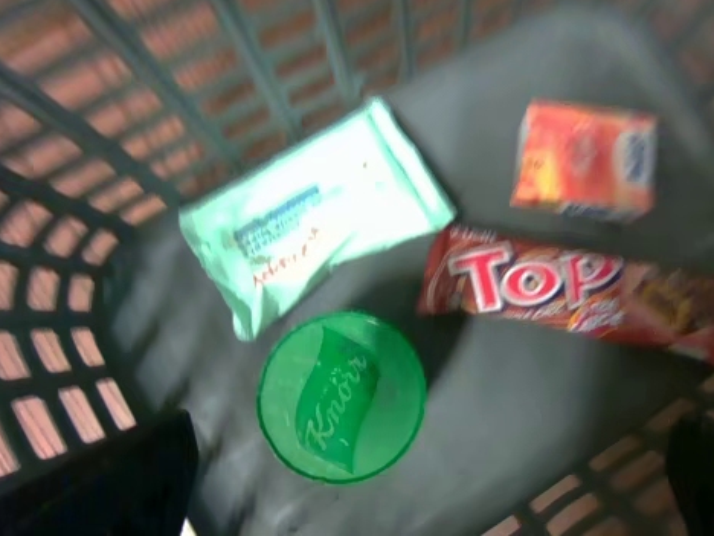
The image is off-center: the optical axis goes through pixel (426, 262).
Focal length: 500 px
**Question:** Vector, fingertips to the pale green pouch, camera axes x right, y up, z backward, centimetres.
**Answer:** -4.2, 6.7, -16.0

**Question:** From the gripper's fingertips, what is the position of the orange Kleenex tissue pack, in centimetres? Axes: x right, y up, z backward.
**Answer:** 8.8, 9.7, -17.3

